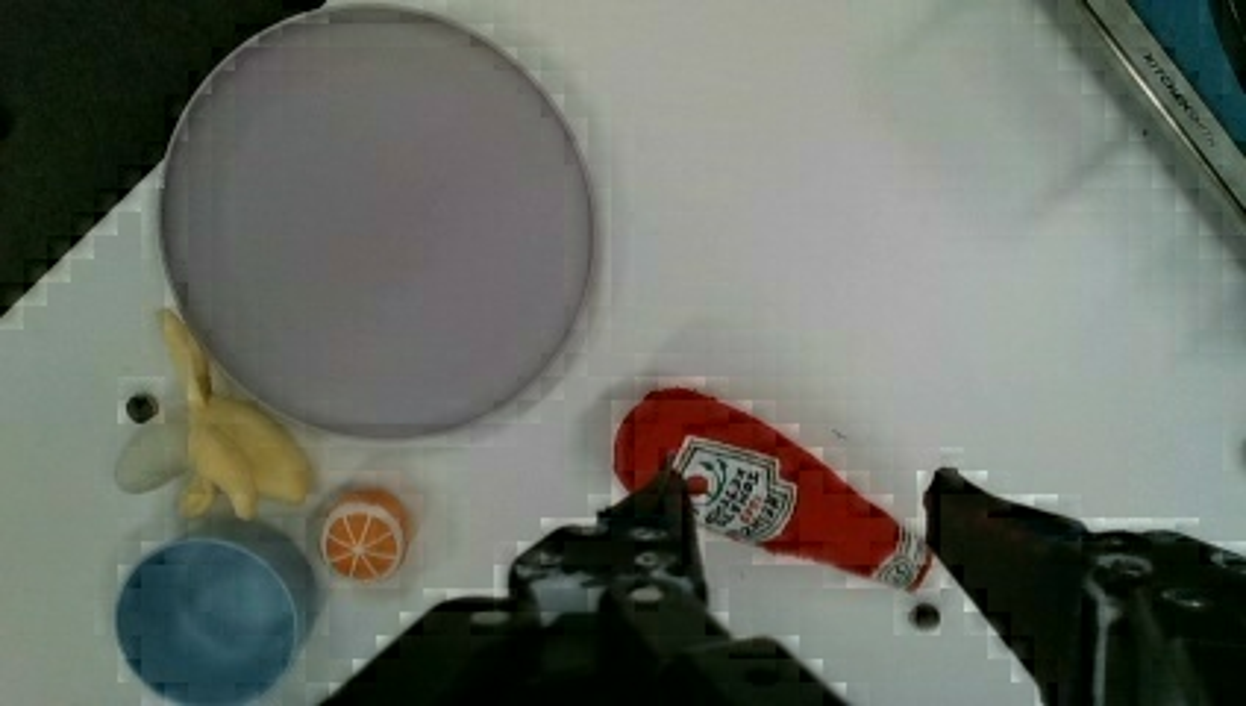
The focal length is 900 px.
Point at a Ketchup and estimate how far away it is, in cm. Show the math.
Position in the image: (765, 492)
Edges: (623, 418), (928, 571)
Span in the image = √((928 − 623)² + (571 − 418)²) = 341 px
Real span ≈ 19.7 cm
Depth = focal length × real span ÷ span in the image = 900 × 19.7 ÷ 341 = 52.0 cm
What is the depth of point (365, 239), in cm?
51.6
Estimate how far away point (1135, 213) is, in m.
0.530
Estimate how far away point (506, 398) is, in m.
0.518
